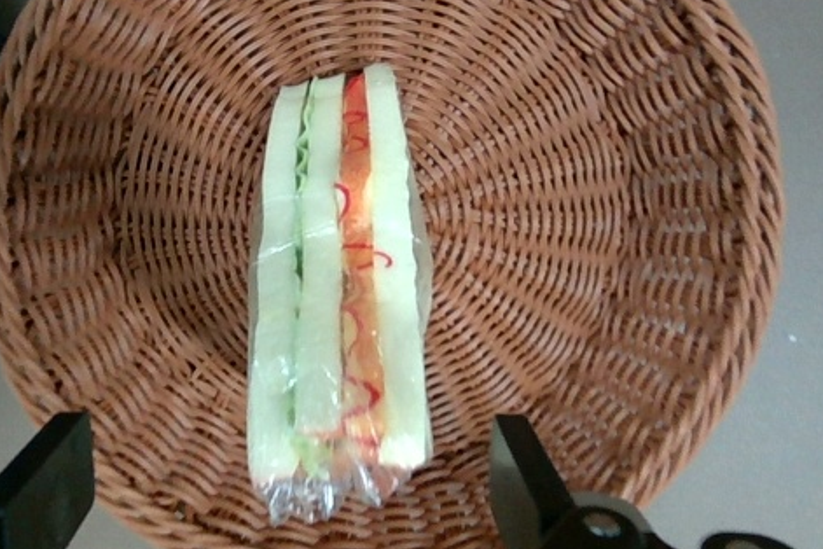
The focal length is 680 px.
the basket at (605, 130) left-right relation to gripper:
right
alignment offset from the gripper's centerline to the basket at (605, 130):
right: 0.120 meters, up: 0.064 meters
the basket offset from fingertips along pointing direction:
0.129 meters
